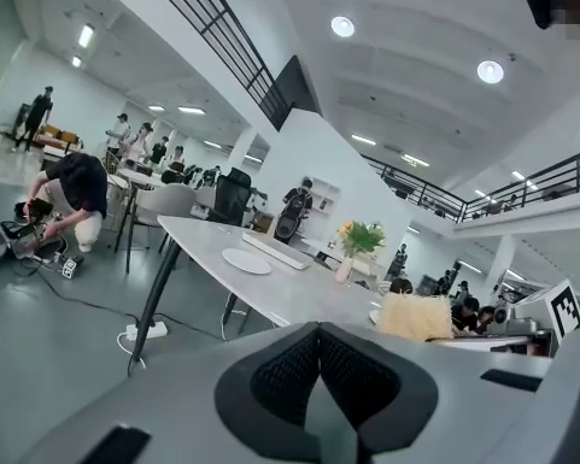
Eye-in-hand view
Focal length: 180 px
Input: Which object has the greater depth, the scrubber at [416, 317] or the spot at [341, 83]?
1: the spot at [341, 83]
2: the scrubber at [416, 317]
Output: 1
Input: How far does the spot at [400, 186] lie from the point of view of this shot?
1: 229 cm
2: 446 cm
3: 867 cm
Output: 2
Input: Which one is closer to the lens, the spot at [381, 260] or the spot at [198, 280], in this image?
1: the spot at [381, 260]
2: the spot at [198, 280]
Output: 2
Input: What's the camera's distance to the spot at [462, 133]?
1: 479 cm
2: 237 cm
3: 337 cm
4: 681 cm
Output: 3
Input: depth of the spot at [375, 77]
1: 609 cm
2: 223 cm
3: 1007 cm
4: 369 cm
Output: 4
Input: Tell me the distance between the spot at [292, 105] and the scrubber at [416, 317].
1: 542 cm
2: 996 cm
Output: 1
